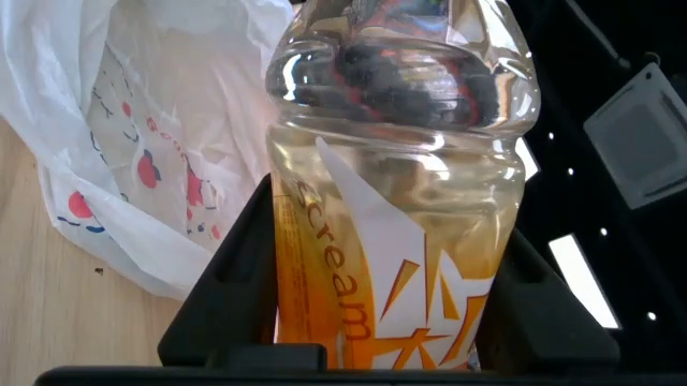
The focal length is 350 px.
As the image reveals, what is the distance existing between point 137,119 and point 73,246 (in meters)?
0.15

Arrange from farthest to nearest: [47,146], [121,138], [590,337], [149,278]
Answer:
1. [121,138]
2. [149,278]
3. [47,146]
4. [590,337]

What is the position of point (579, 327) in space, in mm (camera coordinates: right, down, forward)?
(47, 27, 70)

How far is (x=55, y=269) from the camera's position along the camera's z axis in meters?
0.17

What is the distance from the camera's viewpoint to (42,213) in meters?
0.18

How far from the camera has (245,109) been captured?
422 millimetres

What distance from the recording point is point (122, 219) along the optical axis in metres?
0.19

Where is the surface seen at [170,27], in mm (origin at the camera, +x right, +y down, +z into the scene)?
(-176, -167, 359)

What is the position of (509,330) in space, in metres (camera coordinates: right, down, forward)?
(0.035, 0.030, 0.074)

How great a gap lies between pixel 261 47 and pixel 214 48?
0.178 feet

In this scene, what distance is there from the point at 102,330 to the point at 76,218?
0.06 meters

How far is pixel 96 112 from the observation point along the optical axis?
24.9cm

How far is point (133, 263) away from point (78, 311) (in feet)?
0.12

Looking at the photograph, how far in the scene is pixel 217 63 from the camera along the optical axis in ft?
1.32

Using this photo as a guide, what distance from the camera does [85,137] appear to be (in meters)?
0.19

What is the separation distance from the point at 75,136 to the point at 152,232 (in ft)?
0.21

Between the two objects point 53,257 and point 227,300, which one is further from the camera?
point 53,257

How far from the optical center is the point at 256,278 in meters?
0.08

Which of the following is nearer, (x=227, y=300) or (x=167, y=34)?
(x=227, y=300)

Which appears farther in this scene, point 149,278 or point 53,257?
point 149,278

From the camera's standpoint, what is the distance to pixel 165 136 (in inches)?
13.34

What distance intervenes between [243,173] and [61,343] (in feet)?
1.01

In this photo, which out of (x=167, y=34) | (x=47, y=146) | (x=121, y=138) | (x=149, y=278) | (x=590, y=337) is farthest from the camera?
(x=167, y=34)
